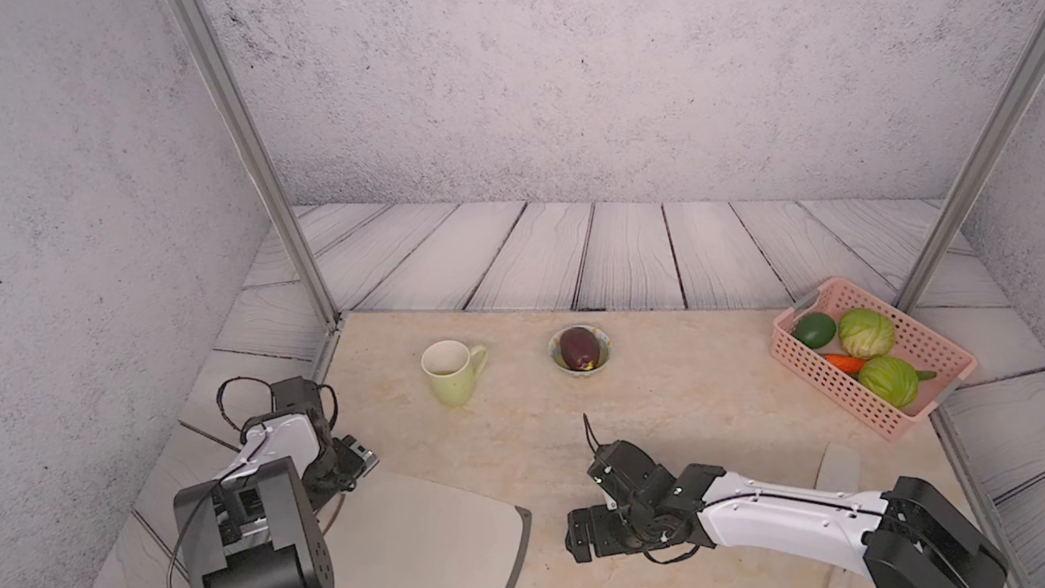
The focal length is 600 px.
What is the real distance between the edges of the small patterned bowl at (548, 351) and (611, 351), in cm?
11.6
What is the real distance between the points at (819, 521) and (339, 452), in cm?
66.4
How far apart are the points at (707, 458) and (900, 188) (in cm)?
58.3
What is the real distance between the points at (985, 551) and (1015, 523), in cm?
59.3
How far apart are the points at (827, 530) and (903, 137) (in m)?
0.762
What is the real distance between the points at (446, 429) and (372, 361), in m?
0.232
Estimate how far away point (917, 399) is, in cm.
102.4
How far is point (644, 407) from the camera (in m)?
1.089
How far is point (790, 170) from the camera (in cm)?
103.1
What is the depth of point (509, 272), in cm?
119.7
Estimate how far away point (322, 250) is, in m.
1.154
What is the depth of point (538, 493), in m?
0.976
